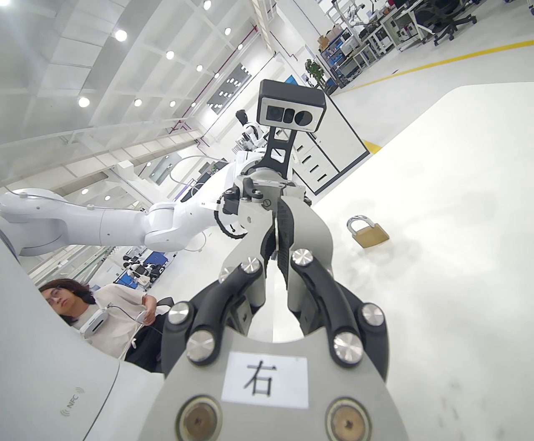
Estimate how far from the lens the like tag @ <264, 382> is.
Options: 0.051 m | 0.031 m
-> 0.051 m
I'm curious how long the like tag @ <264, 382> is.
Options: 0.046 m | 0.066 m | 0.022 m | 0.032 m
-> 0.022 m
